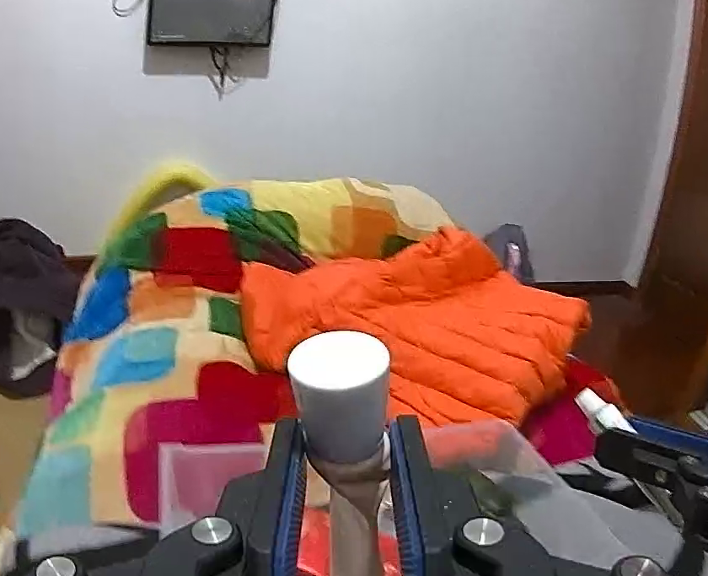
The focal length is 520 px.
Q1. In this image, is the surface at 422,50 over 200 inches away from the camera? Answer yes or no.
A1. no

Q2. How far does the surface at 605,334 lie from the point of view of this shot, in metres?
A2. 2.253 metres

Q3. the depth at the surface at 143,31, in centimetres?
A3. 143.5 centimetres

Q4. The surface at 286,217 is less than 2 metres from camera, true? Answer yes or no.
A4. yes

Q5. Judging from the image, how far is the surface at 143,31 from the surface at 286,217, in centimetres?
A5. 100.1 centimetres

